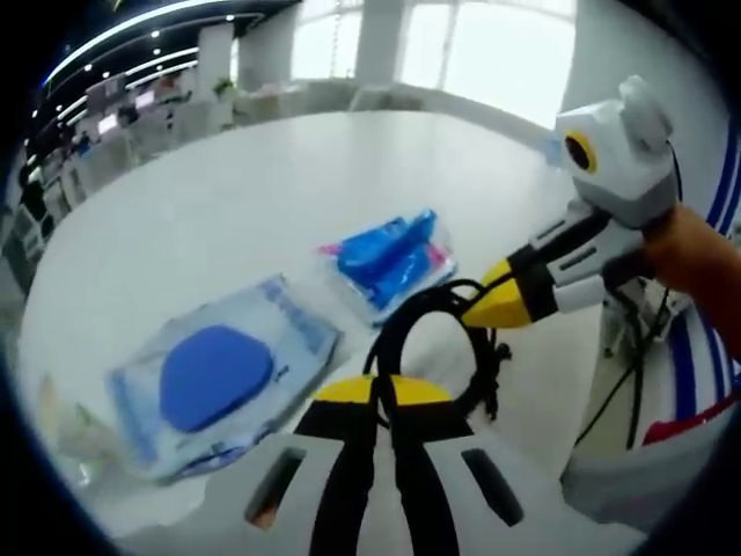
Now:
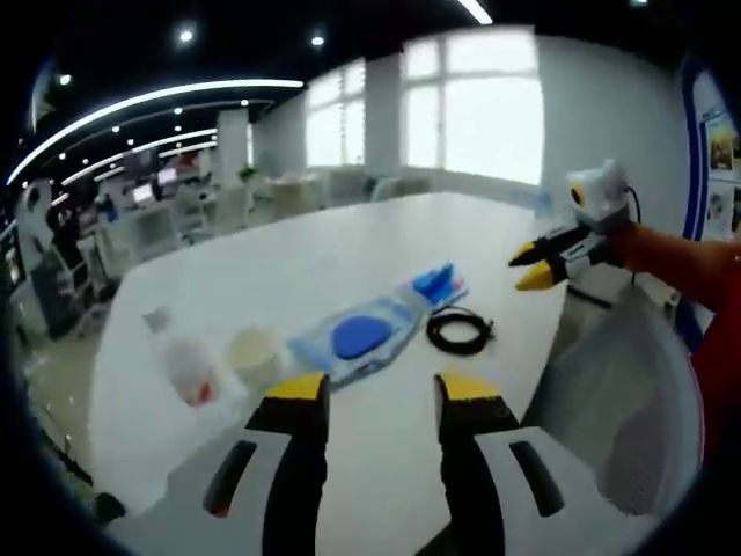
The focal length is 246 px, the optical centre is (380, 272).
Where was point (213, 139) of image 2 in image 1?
[196, 57]
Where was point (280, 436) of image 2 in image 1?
on the gripper
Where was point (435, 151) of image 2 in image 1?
[437, 71]
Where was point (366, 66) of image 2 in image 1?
out of view
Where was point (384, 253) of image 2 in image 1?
[329, 177]
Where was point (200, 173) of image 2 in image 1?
[181, 92]
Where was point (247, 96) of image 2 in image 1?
[233, 11]
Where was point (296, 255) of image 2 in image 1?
[206, 182]
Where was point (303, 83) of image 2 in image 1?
out of view
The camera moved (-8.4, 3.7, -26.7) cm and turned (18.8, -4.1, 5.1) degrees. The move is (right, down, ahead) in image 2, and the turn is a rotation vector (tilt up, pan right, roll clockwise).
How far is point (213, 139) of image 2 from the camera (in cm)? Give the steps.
In image 1: (196, 57)
Lens distortion: too large to triangulate
Depth ≈ 409.4 cm
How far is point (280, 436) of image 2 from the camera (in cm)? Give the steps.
In image 1: it moves with the camera, so can't triangulate
Depth ≈ 5.5 cm
